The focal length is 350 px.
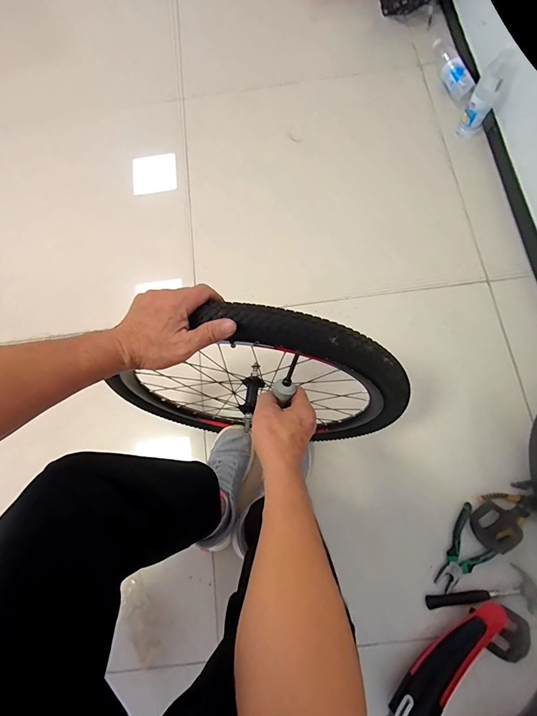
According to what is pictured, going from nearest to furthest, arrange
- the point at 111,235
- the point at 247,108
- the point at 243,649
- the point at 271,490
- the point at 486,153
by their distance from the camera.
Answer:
the point at 243,649, the point at 271,490, the point at 486,153, the point at 247,108, the point at 111,235

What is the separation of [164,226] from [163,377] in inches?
39.41

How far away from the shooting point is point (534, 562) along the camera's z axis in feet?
2.455

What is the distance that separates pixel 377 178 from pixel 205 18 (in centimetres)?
108.3

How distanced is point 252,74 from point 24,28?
1.034 meters

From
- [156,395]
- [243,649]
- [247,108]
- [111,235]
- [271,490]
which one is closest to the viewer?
[243,649]

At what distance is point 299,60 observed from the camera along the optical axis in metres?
1.359

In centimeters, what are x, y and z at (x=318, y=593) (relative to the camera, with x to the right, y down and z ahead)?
(4.1, 19.3, 28.7)

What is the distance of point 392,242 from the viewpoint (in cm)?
99.3

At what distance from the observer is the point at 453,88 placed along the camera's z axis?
106.7 centimetres

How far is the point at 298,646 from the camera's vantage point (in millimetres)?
264

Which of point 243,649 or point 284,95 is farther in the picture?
point 284,95

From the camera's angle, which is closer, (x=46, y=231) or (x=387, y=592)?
(x=387, y=592)

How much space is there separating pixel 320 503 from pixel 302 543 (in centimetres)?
61.6

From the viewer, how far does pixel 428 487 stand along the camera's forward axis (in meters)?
0.831

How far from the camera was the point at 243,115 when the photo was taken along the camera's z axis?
3.721 feet

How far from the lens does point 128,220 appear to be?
1.375 meters

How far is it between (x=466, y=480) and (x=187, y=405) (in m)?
0.660

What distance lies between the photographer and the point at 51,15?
5.032ft

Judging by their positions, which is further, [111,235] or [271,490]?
[111,235]

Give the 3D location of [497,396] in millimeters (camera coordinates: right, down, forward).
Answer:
(532, 90, 816)

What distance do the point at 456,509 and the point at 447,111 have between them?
1.151 metres

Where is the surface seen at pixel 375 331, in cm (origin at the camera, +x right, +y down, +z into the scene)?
(28.9, -7.2, 94.6)
